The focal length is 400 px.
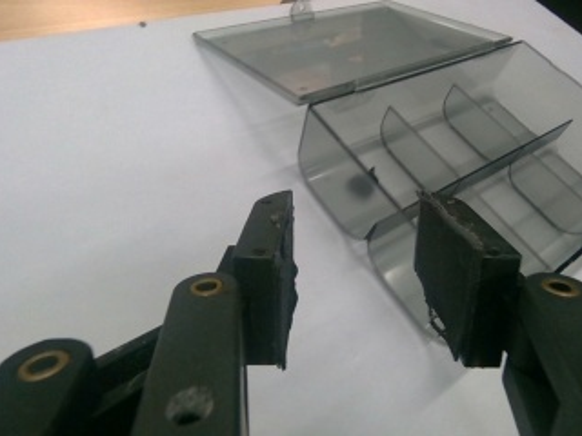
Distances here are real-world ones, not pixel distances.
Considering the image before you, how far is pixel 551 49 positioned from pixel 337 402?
14.96 inches

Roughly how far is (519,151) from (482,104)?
71mm

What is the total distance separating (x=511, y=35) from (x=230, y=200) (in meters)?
0.33

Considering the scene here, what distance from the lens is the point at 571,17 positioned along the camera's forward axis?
1.330 feet

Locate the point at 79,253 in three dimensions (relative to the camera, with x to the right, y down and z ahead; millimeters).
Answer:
(-90, 15, 174)

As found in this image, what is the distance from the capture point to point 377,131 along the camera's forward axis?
23.3cm

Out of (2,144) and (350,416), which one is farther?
(2,144)

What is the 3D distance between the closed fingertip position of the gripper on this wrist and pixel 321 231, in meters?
0.09

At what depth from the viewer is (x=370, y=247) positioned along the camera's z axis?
0.614 ft

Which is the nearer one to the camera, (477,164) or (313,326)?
(313,326)

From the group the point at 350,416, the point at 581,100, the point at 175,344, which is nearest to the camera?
the point at 175,344

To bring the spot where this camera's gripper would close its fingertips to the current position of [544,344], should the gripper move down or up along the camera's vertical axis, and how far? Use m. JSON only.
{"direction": "down", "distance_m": 0.017}

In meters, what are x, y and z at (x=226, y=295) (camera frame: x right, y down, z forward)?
(-0.011, 0.013, 0.068)

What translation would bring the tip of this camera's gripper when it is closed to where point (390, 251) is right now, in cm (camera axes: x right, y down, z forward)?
(3.0, 1.4, 7.5)

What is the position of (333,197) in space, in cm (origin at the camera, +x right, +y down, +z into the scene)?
(2.1, -1.0, 19.4)

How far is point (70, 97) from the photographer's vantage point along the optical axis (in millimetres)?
224

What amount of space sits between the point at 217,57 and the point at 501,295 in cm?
24.2

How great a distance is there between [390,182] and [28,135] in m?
0.19

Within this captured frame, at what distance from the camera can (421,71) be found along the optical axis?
216 mm

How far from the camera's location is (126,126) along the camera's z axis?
21.8 centimetres

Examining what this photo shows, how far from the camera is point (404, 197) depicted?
211 mm

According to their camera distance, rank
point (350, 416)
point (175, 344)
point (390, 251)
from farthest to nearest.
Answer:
point (390, 251) > point (350, 416) > point (175, 344)

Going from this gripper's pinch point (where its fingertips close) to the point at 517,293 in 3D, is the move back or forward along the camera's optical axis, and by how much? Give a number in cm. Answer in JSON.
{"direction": "back", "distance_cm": 4.1}

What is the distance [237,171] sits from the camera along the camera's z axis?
0.695 feet

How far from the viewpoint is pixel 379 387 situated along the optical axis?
159mm

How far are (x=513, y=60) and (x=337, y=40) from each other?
0.12 meters
